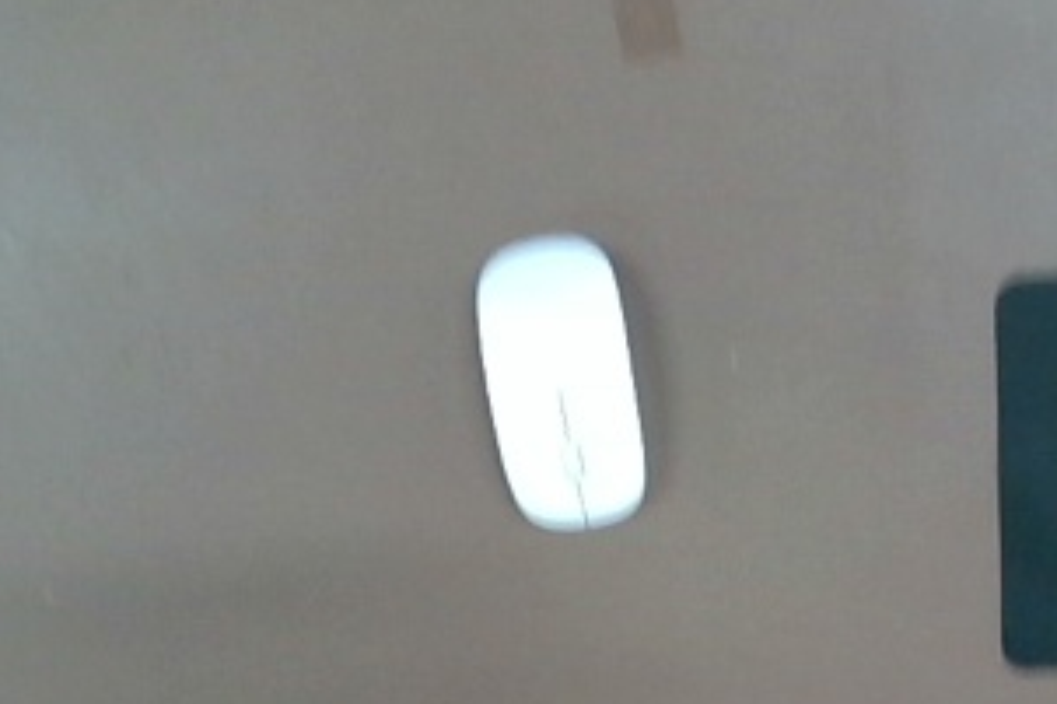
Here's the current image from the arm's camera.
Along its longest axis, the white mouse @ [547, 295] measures one hundred eighteen millimetres.
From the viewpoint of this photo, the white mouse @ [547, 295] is five hundred forty millimetres away.
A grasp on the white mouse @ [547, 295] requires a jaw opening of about sixty millimetres.
